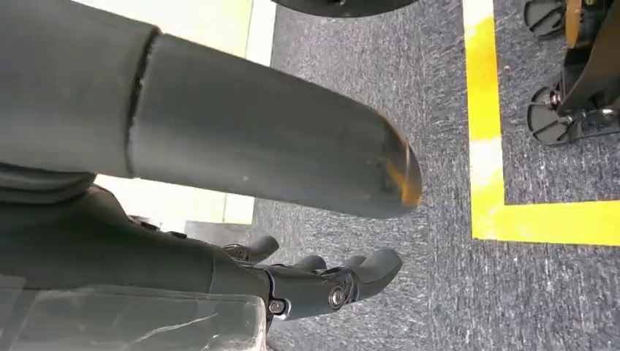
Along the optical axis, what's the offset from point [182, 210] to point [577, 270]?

-108.0 cm

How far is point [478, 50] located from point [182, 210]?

138.9 cm

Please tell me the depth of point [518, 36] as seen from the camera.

58.2 cm

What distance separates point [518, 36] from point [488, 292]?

47.5 cm

